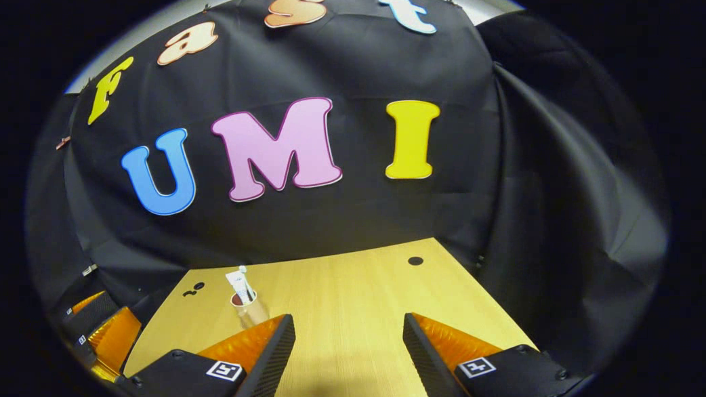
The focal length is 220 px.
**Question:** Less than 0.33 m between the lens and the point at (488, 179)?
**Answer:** Nope.

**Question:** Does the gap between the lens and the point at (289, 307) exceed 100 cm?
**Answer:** Nope.

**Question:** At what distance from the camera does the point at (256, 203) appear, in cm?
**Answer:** 66 cm.

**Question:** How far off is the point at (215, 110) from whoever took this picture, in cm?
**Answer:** 53 cm.

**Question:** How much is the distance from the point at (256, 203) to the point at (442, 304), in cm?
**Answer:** 68 cm.

